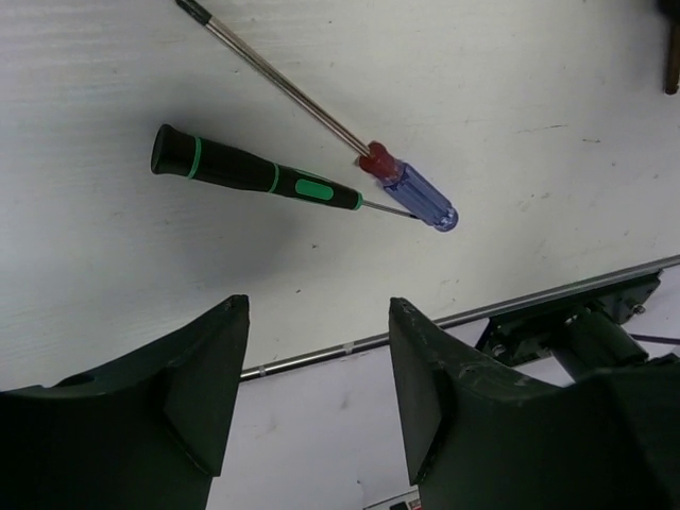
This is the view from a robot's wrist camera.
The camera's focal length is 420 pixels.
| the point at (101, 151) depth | 6 in |
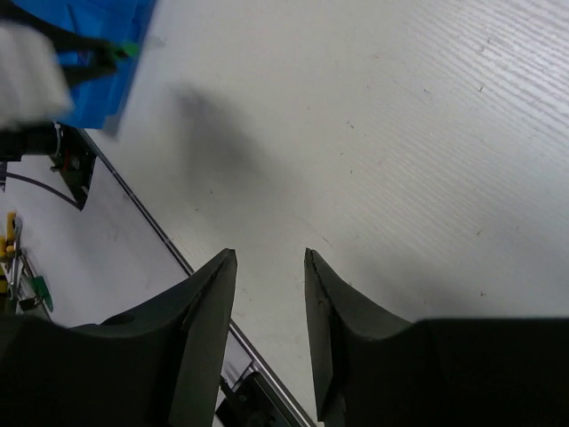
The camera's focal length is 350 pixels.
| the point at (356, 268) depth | 11 in |
